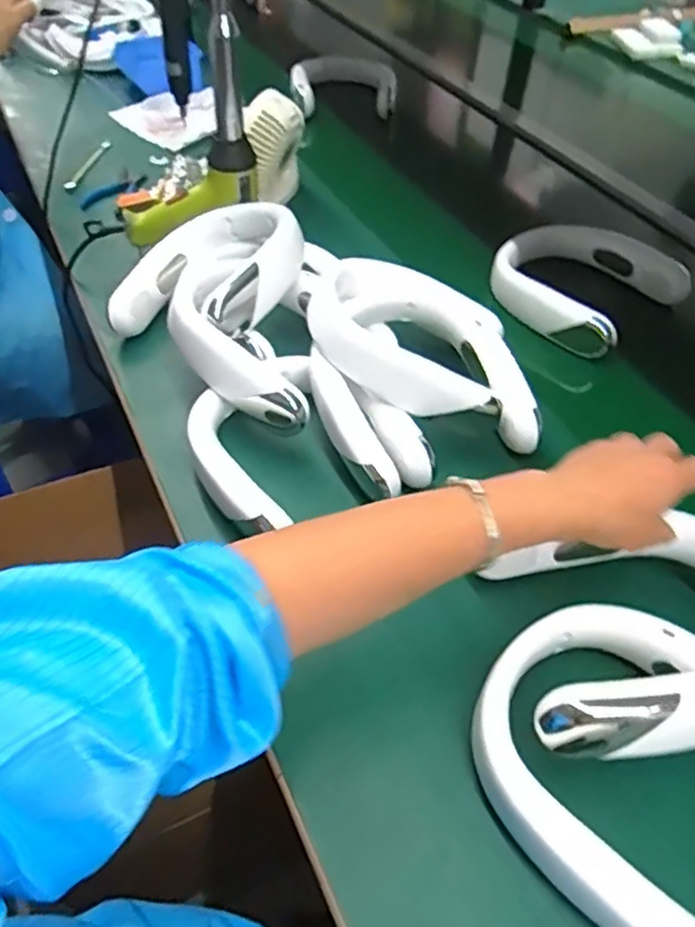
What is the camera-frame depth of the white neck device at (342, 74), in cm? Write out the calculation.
Edges: (289, 85), (397, 87)
Physical size across the line of sight ≈ 20.1 cm
Size in pixels = √((397 - 289)² + (87 - 85)²) = 108 px
Focal length ≈ 660 px
Depth = focal length × physical size / size in pixels = 660 × 20.1 / 108 = 122.8 cm
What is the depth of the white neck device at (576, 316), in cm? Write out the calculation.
Edges: (490, 288), (691, 288)
Physical size across the line of sight ≈ 25.1 cm
Size in pixels = 691 - 490 = 201 px
Depth = focal length × physical size / size in pixels = 660 × 25.1 / 201 = 82.4 cm
